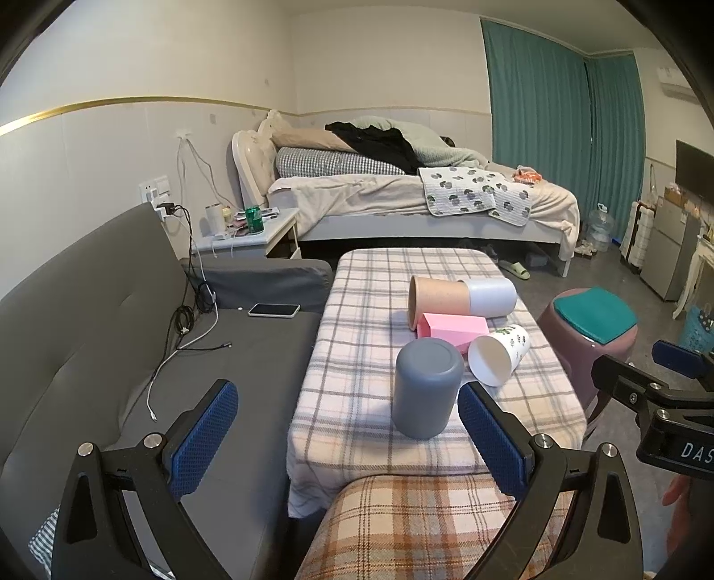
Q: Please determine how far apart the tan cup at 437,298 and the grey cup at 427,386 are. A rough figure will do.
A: It comes to 19 cm.
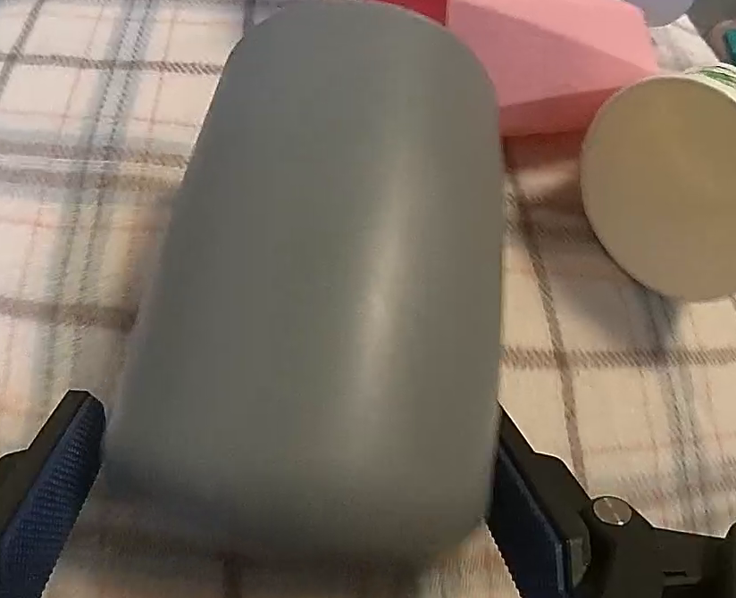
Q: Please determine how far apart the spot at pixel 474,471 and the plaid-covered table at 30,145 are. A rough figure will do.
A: It comes to 16 cm.
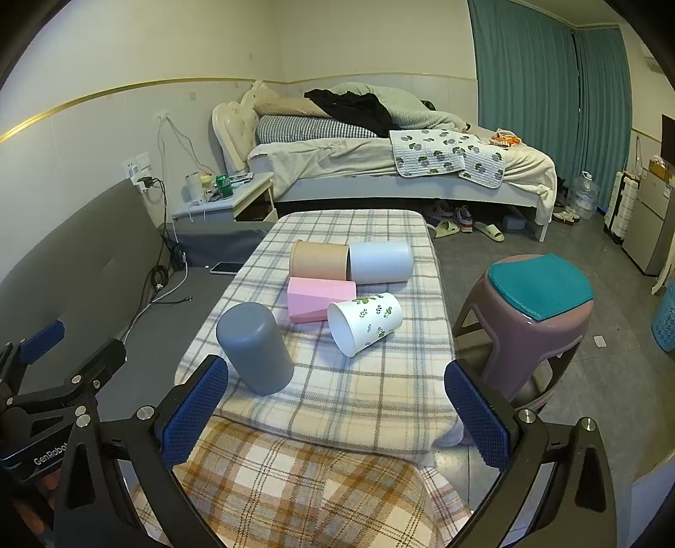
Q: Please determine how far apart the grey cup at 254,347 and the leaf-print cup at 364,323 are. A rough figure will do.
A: It comes to 13 cm.
